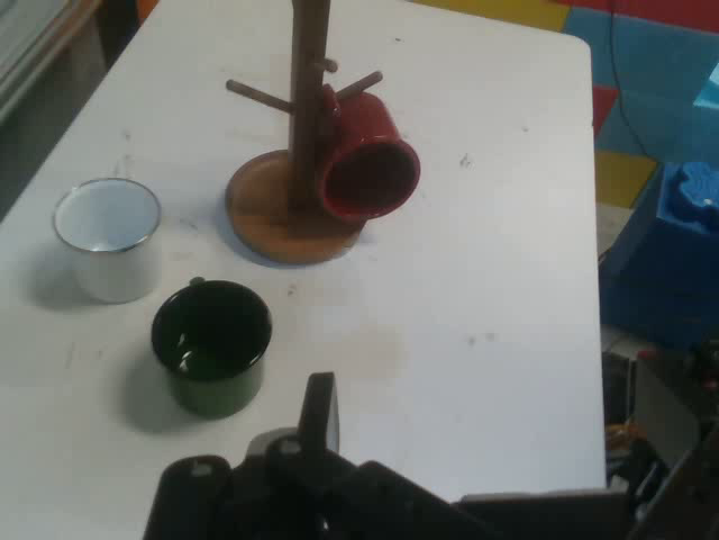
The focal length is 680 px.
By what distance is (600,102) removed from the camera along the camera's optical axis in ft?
4.607

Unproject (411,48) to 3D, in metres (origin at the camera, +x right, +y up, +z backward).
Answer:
(0.069, 0.294, -0.910)

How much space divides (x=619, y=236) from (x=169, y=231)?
0.944 meters

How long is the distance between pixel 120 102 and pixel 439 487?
1.789 feet

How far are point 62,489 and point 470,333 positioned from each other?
372 millimetres

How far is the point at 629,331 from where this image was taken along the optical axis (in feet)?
4.448

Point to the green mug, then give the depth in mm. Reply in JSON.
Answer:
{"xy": [211, 344], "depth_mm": 605}

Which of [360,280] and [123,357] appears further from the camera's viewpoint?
[360,280]

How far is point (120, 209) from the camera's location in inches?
23.48

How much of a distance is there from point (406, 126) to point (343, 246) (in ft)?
0.705

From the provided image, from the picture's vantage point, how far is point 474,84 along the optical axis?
88.2cm

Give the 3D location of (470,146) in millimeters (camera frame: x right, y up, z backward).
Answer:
(131, 146, -812)

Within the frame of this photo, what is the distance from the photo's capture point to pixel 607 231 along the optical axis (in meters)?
1.560

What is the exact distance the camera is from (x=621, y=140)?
1455 mm

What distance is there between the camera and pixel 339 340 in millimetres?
630

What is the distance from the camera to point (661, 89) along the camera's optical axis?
1339 millimetres

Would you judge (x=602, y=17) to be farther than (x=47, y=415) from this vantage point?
Yes

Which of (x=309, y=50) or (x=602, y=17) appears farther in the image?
(x=602, y=17)
